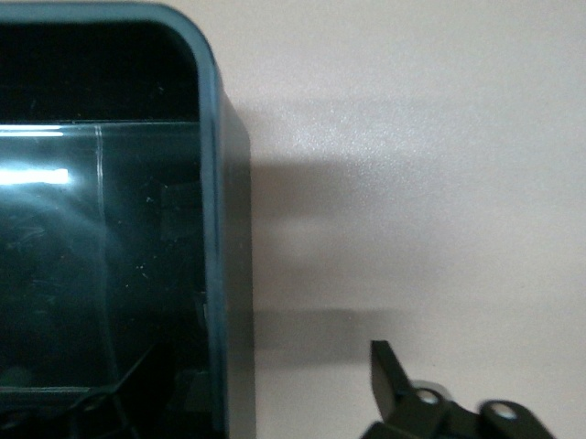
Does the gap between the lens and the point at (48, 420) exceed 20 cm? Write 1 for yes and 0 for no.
0
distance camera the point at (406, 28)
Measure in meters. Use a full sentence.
Seen from the camera, the point at (406, 28) lies at a depth of 0.171 m.
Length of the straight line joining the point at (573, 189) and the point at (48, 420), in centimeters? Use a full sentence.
Taking depth into account, the point at (573, 189) and the point at (48, 420) are 24.0 cm apart.
